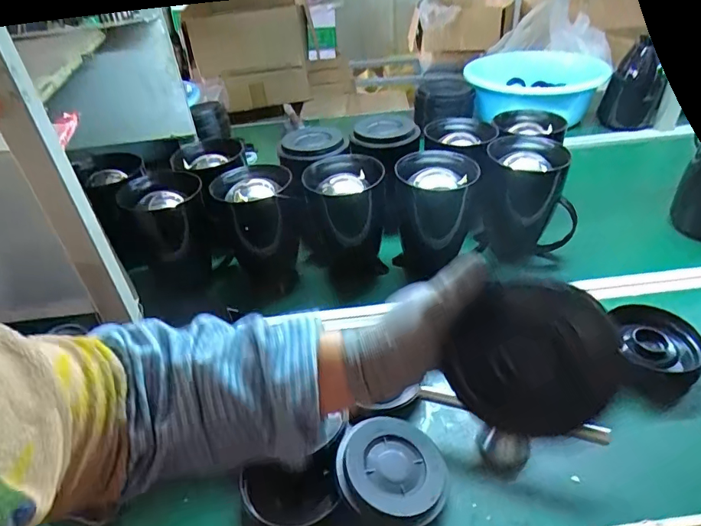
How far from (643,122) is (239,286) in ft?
3.73

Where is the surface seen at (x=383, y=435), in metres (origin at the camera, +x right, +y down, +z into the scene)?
(0.038, 0.198, 0.536)

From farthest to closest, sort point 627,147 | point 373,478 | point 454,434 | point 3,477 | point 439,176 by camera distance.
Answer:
point 627,147 > point 439,176 > point 454,434 > point 373,478 > point 3,477

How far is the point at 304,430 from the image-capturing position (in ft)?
1.08

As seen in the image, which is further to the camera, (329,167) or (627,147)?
(627,147)

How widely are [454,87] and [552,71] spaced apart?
476mm

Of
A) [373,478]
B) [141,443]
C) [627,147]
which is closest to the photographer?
[141,443]

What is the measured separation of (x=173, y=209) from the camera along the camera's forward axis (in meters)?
0.71

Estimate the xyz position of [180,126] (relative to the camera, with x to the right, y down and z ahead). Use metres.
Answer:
(-0.394, -0.318, 1.087)

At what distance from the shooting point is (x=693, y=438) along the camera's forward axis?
56.0cm

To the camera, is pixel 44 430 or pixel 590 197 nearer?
pixel 44 430

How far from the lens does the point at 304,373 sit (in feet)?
1.05

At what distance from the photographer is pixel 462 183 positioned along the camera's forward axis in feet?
2.43

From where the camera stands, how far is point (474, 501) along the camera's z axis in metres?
0.50

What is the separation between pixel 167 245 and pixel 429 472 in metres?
0.54

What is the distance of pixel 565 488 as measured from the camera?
51.5 centimetres

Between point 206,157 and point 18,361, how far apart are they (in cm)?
63.6

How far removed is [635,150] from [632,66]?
0.22 meters

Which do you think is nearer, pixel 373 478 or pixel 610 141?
pixel 373 478

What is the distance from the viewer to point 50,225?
0.56 meters

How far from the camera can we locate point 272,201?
699mm

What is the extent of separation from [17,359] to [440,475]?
1.346ft

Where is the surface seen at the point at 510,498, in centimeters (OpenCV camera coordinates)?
(17.4, 25.7, 50.8)
